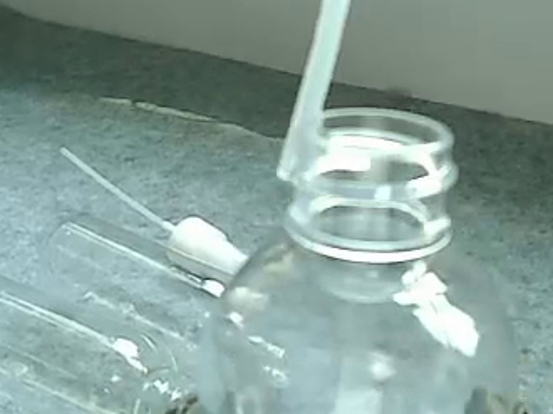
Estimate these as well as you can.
Question: The point at <518, 220> and the uncapped bottle near <357, 336>: which of them is farther from the lens? Tell me briefly.
Answer: The point at <518, 220>, I'd say.

Question: The point at <67, 4> and the point at <335, 108>: which of them is farther from the lens? Tell me briefly.
Answer: The point at <67, 4>, I'd say.

Question: The point at <175, 374> and the point at <87, 146>: which of them is farther from the lens? Tell me briefly.
Answer: The point at <87, 146>, I'd say.

Question: The point at <128, 42> and the point at <114, 104>: which of them is farther from the lens? Tell me briefly.
Answer: The point at <128, 42>, I'd say.

Question: how far the point at <87, 146> from the uncapped bottle near <357, 336>
Give it in cm. Answer in a sentence.
Answer: They're about 39.0 cm apart.

